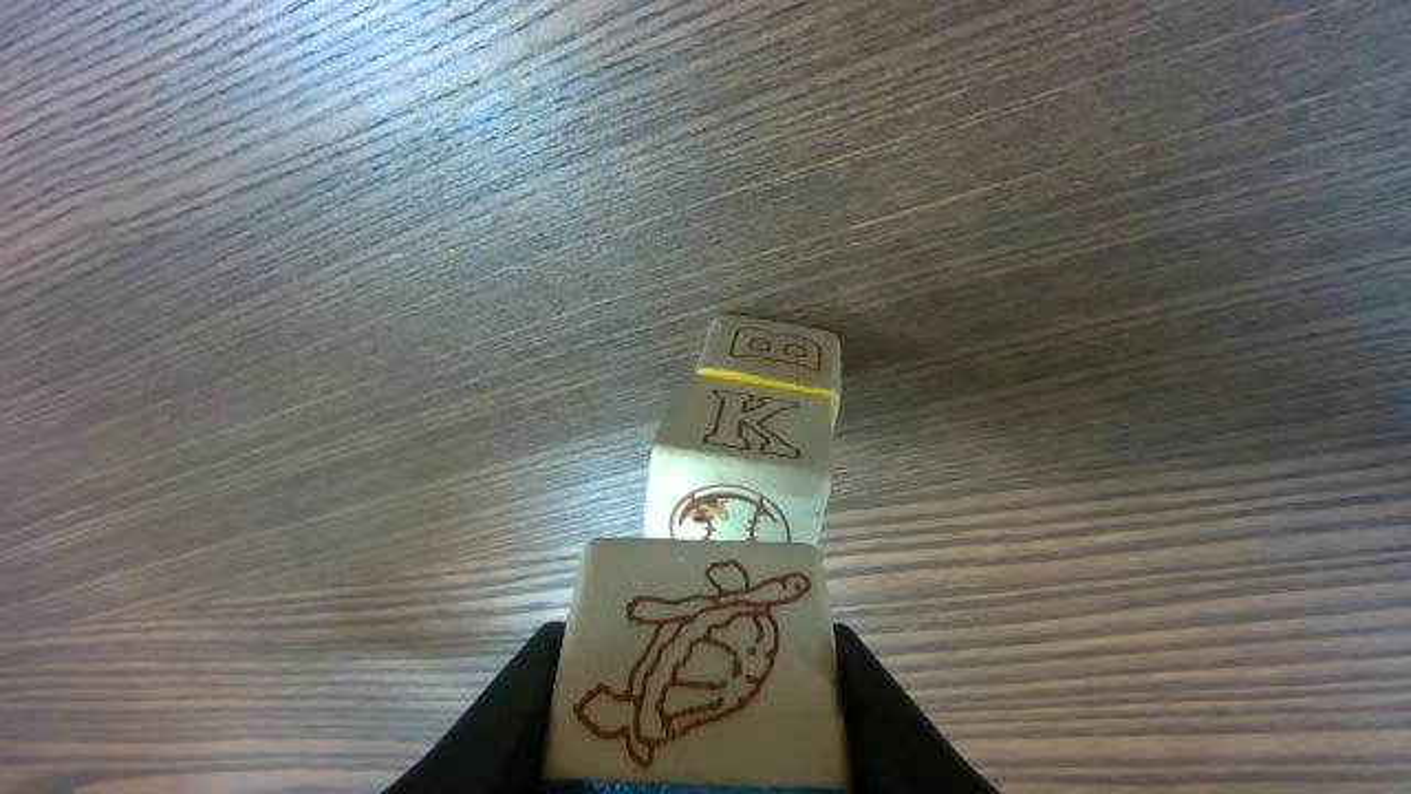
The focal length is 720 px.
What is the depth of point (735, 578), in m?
0.086
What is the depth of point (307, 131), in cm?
16.7
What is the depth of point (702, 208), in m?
0.159
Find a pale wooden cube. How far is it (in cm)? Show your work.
Pixel: (697, 702)
Endpoints: (560, 658), (833, 668)
Size in the image = sqrt((833 - 560)**2 + (668 - 658)**2) = 273 px
Actual size ~ 3.0 cm
Depth = focal length * actual size / size in the image = 720 * 3.0 / 273 = 7.9 cm
